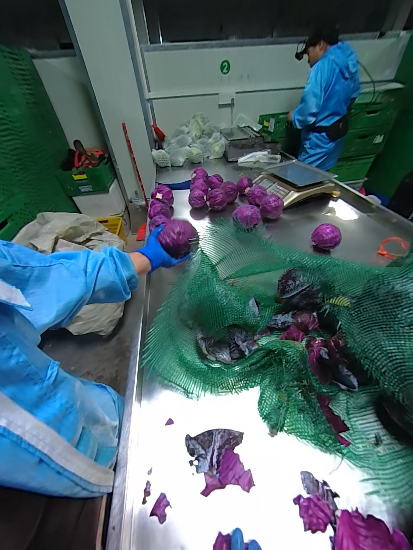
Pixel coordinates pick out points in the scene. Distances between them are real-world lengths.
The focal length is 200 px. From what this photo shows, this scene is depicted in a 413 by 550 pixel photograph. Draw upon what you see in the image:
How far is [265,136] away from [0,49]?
7.364 ft

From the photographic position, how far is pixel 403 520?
303mm

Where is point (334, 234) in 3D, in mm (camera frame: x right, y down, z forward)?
(461, -146, 727)

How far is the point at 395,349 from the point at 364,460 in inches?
8.02

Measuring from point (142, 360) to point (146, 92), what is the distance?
98.14 inches

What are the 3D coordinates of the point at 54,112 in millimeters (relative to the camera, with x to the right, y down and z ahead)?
(-1404, -1501, 1871)

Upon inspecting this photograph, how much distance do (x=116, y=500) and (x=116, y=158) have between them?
7.963ft

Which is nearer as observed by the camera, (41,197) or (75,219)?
(75,219)

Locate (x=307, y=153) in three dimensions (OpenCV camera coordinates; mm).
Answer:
(995, -1194, 1990)

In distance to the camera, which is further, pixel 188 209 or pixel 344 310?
pixel 188 209

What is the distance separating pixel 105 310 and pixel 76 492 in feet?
3.673

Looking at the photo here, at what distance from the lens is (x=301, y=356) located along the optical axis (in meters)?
0.428

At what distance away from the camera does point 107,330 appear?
1.317m

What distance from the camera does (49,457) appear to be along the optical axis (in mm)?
198

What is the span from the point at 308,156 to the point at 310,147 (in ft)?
0.275

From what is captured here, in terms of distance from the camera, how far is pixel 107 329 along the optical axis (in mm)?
1310

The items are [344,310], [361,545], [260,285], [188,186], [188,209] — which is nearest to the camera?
[361,545]

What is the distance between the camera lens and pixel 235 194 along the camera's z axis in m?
1.095

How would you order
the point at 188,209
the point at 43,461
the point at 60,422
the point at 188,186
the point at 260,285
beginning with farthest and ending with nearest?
the point at 188,186, the point at 188,209, the point at 260,285, the point at 60,422, the point at 43,461

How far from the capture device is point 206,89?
6.685 ft

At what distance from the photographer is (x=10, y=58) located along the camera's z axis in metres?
1.485

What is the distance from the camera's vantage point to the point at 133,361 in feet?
1.554

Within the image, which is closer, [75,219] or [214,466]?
[214,466]
